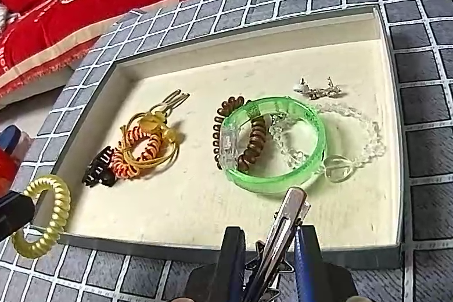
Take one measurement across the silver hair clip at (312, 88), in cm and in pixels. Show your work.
Actual size ≈ 3.6 cm
Edges: (293, 89), (339, 87)
Size in pixels = √((339 - 293)² + (89 - 87)²) = 46 px
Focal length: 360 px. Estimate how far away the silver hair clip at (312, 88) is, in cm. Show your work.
Distance from the camera = focal length · actual size / size in pixels = 360 · 3.6 / 46 = 28.2 cm
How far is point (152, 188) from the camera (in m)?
0.277
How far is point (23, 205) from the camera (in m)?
0.183
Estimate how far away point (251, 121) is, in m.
0.265
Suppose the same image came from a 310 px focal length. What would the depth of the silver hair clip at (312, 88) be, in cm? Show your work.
Distance from the camera = focal length · actual size / size in pixels = 310 · 3.6 / 46 = 24.3 cm
